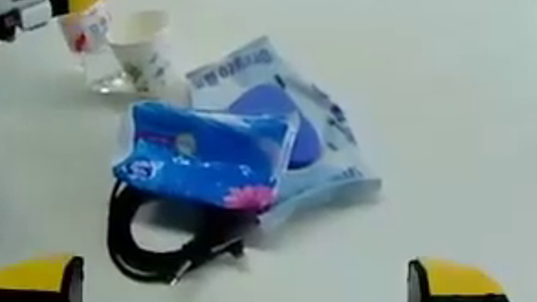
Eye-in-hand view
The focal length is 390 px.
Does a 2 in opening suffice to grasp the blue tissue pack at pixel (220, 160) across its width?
no
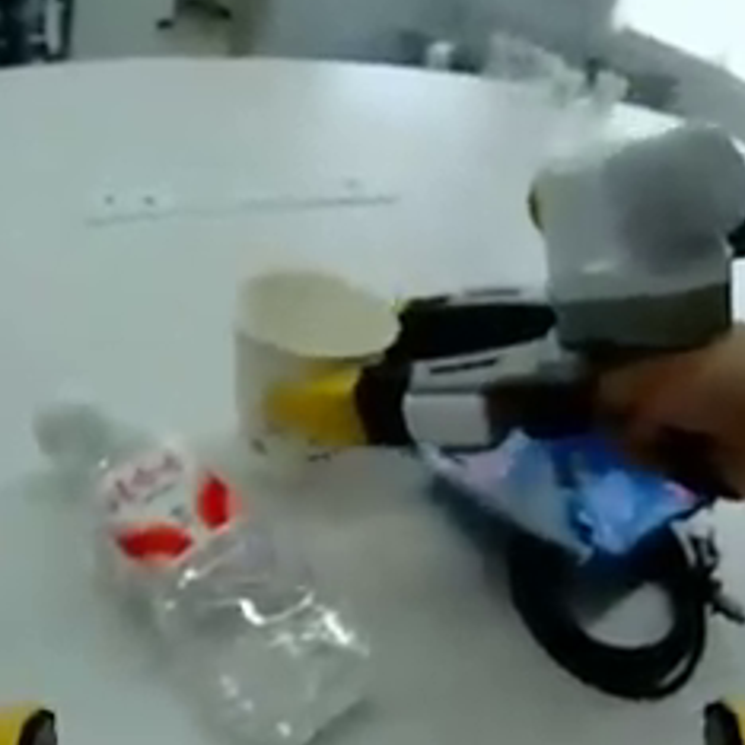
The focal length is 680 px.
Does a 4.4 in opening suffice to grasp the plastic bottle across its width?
yes
